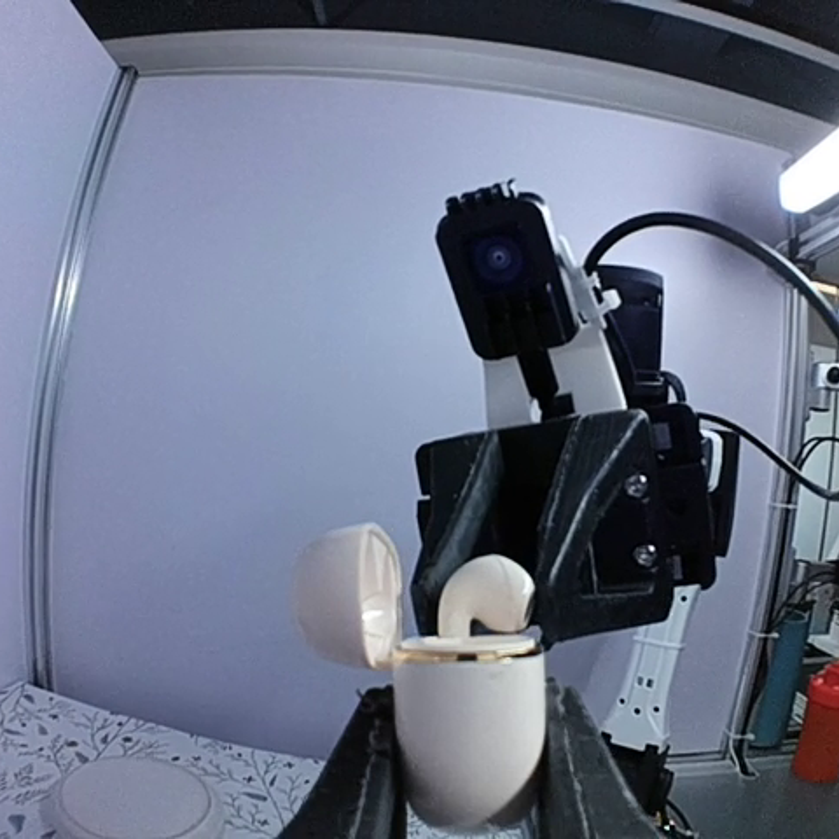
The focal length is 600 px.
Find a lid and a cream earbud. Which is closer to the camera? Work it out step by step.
Lid: pixel (352, 595), depth: about 8.1 cm
Cream earbud: pixel (488, 595), depth: about 11.2 cm
Compare the depths: 8.1 < 11.2
Answer: lid
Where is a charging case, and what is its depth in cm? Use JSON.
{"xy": [465, 734], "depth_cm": 6.9}
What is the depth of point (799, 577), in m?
0.722
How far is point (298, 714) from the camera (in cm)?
70.1
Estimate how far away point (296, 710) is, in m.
0.701
